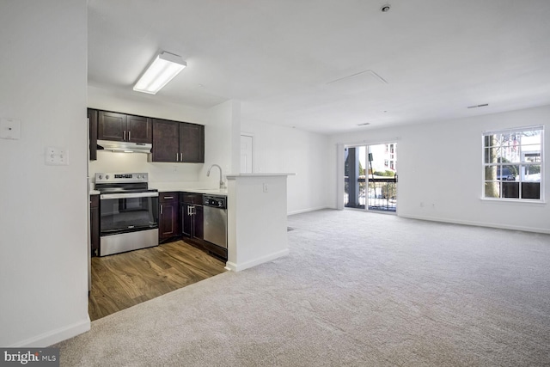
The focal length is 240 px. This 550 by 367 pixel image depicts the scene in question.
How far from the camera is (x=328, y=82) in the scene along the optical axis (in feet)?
11.6

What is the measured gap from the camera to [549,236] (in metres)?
4.45

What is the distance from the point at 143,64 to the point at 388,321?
12.1ft

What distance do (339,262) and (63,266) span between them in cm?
275

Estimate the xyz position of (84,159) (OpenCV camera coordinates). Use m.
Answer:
(-1.39, -0.18, 1.78)

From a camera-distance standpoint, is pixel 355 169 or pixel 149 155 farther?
pixel 355 169

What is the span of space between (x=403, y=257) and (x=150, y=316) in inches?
122

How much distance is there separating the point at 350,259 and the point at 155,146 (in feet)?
11.9

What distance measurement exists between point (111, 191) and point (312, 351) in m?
3.50

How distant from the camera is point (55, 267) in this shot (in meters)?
1.66

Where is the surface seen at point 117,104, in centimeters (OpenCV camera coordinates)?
(-258, -129, 401)

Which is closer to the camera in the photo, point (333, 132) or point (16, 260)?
point (16, 260)

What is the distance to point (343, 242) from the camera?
4.08 meters

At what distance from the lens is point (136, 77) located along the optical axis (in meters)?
3.34

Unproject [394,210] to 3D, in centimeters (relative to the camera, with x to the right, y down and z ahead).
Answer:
(370, 82, 755)

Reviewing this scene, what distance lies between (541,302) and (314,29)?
3.18 meters

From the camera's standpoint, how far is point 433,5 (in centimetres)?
194

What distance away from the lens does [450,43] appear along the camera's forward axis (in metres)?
2.49

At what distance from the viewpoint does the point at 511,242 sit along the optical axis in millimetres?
4070

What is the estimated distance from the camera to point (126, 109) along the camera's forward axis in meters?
4.11

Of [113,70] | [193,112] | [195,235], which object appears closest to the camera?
[113,70]

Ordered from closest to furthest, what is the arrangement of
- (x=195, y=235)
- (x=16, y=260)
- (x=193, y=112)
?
(x=16, y=260) → (x=195, y=235) → (x=193, y=112)

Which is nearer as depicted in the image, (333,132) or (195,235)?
(195,235)
